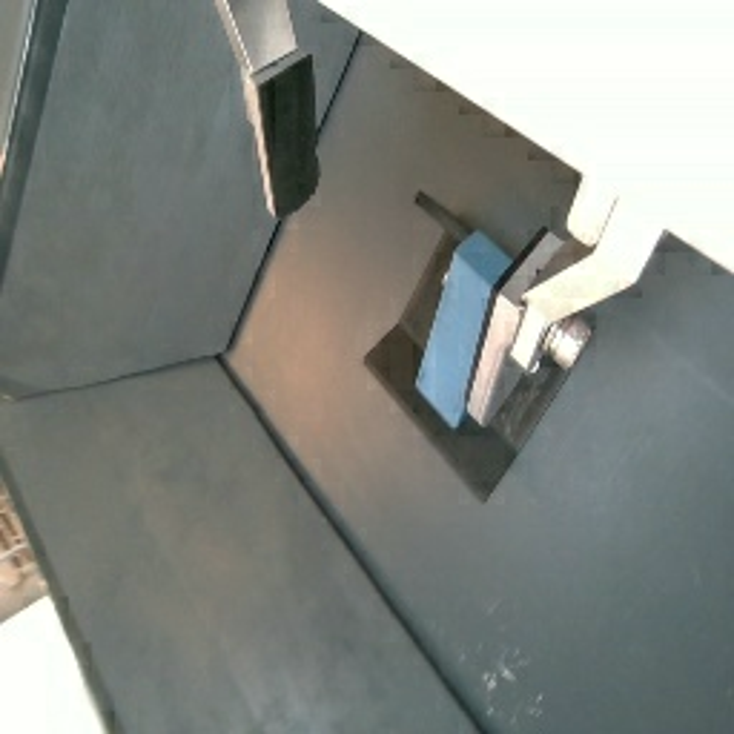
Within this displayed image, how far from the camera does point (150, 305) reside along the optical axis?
43.9cm

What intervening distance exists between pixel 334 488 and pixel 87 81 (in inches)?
13.08

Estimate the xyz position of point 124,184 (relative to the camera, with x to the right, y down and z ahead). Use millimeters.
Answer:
(-208, -122, 396)

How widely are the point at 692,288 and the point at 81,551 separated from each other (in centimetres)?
49.4

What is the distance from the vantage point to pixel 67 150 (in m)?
0.38

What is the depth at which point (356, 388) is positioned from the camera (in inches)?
15.66

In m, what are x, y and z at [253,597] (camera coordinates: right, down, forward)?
(-0.089, 0.147, 0.379)

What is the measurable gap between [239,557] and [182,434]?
0.11 meters

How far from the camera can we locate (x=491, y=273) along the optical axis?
10.06 inches

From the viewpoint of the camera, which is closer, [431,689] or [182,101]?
[431,689]

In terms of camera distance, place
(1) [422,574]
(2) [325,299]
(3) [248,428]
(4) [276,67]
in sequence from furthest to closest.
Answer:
(3) [248,428], (2) [325,299], (1) [422,574], (4) [276,67]

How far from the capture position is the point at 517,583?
1.099 feet

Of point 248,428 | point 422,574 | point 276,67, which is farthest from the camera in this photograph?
point 248,428

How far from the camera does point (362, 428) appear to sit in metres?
0.40

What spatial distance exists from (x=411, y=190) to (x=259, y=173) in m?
0.14

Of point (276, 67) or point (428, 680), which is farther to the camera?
point (428, 680)

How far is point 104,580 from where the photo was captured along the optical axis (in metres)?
0.38

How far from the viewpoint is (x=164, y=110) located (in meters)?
0.38

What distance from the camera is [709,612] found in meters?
0.28

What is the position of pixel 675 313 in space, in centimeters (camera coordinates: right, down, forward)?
(20.0, -2.5, 28.0)

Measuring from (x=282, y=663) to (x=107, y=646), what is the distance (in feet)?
0.47

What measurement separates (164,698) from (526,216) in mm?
390

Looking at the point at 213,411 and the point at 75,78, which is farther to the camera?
the point at 213,411
